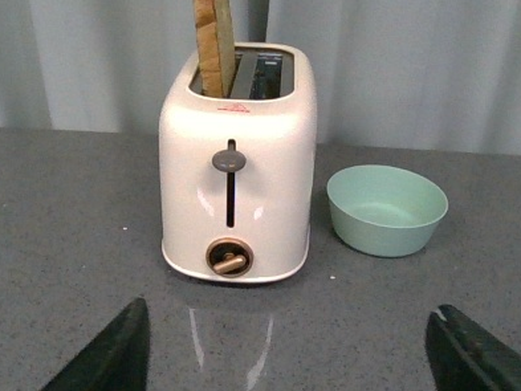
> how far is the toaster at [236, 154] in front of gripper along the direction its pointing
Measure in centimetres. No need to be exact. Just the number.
26
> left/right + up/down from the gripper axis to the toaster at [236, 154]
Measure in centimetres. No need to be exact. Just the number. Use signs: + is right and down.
(-1, 8)
